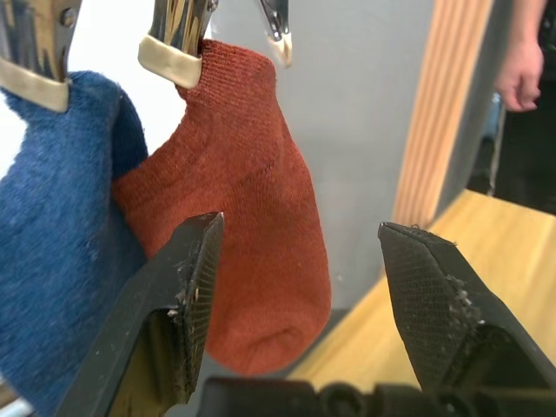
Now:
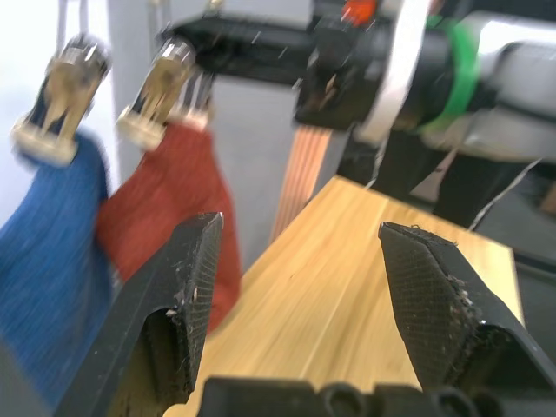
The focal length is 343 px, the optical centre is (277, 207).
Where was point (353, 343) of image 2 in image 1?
out of view
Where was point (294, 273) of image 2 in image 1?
hidden
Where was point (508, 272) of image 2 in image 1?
out of view
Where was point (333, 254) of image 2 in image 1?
hidden
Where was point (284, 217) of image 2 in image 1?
hidden
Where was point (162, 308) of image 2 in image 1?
on the gripper
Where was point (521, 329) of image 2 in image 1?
on the gripper
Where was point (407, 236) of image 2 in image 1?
on the gripper
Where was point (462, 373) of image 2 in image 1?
on the gripper
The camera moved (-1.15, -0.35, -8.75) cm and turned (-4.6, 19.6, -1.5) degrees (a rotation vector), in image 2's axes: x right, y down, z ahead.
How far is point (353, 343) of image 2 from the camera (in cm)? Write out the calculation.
In image 1: out of view, so can't triangulate
Estimated depth ≈ 30.9 cm
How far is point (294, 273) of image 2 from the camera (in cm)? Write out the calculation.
In image 1: hidden, so can't triangulate
Estimated depth ≈ 37.5 cm
